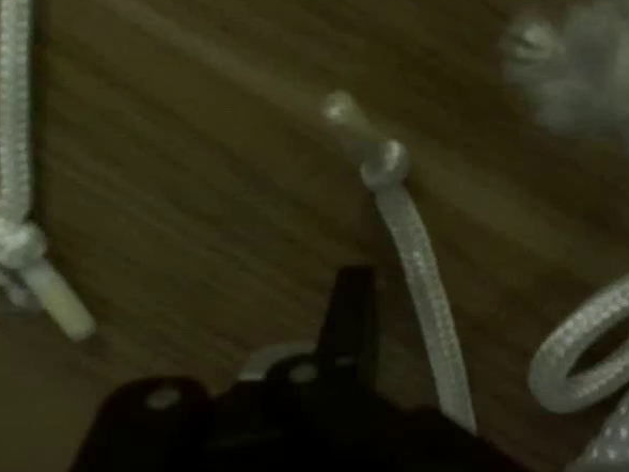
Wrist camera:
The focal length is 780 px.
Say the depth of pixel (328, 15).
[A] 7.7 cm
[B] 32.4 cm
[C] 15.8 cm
[C]
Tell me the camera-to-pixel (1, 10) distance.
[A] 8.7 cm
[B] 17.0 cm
[B]
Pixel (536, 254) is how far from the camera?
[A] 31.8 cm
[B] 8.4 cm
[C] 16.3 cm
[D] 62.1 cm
[C]
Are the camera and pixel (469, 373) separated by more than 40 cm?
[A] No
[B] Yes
[A]
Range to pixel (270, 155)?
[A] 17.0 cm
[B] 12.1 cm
[A]
